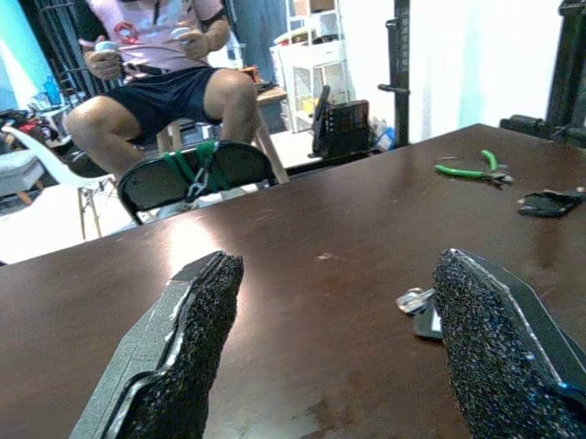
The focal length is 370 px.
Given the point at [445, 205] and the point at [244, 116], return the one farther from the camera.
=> point at [244, 116]
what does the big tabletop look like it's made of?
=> It looks like dark brown wood or a wood-look laminate.
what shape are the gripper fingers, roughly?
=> long and tapered
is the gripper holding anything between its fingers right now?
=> no, nothing gripped
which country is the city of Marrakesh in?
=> Marrakesh is in Morocco.
